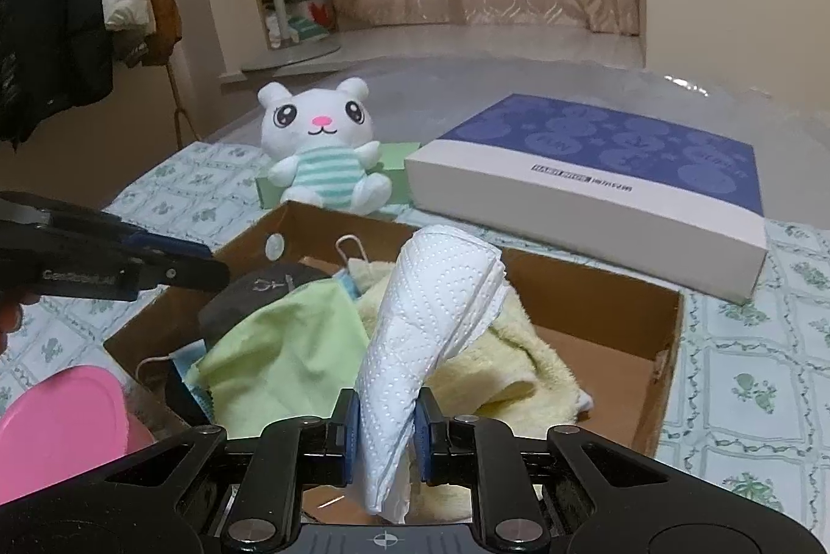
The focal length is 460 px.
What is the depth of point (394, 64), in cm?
106.3
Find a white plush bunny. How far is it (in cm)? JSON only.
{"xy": [316, 133], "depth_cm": 44.2}
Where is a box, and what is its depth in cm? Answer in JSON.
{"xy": [661, 199], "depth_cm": 32.9}
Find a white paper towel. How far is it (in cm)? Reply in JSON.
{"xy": [448, 287], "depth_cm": 15.6}
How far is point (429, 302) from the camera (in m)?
0.155
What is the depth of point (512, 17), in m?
1.613
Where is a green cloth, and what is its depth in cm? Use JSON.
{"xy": [289, 359], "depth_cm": 27.0}
